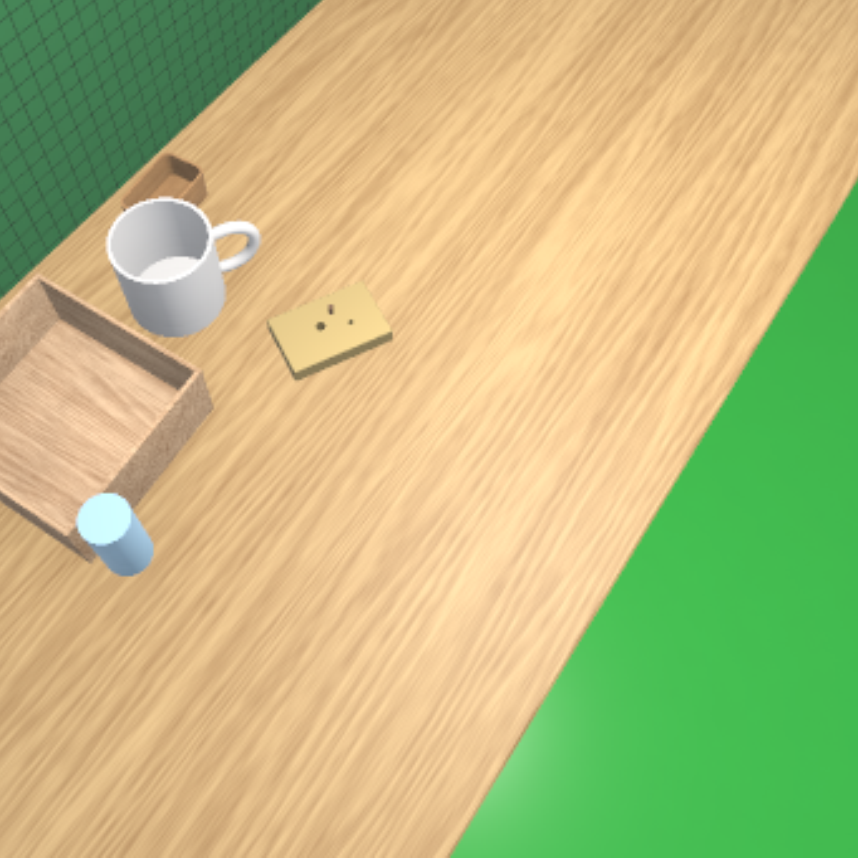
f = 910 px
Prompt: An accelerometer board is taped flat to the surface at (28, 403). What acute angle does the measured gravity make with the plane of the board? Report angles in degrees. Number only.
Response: 90

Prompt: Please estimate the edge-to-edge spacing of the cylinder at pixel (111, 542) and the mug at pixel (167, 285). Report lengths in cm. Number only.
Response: 16

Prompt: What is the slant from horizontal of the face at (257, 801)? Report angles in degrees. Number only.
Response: 0

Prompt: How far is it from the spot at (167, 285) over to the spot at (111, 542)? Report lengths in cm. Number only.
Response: 19

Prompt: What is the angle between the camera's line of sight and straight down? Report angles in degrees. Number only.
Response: 25

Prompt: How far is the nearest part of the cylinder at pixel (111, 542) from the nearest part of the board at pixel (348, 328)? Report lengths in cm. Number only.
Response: 16

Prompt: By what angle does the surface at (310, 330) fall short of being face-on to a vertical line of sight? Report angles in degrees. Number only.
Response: 3

